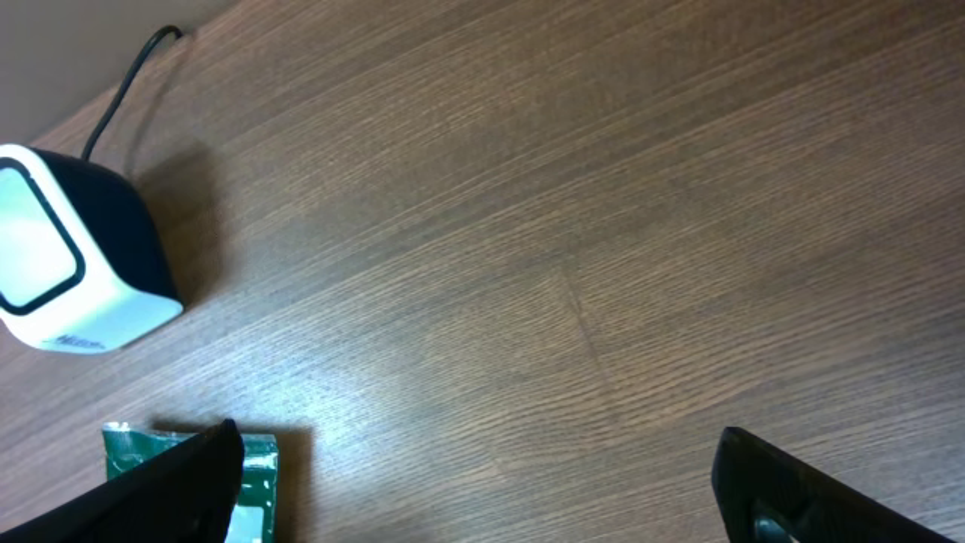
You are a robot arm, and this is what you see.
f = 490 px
[INFO] lateral gap to the green-and-white plastic packet: left: 23.5 cm
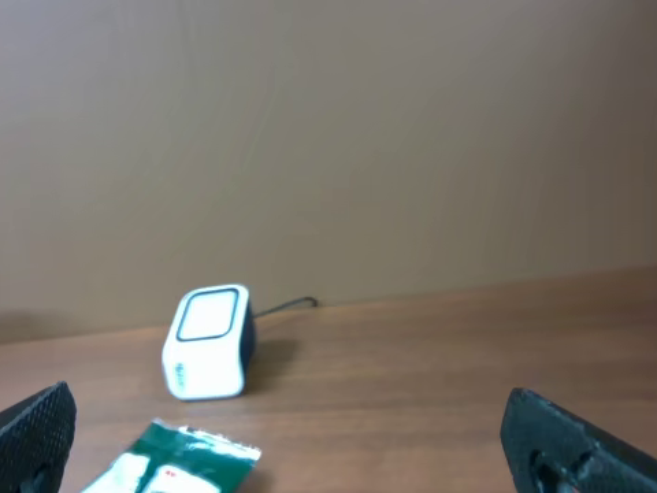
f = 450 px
[INFO] lateral gap to the green package: left: 9.3 cm
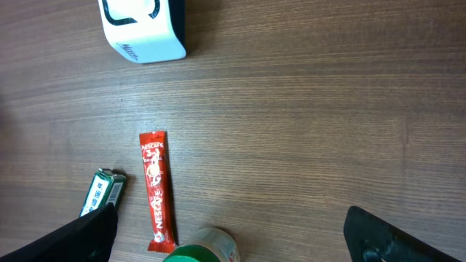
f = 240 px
[INFO] lateral gap to the red foil packet: left: 8.6 cm
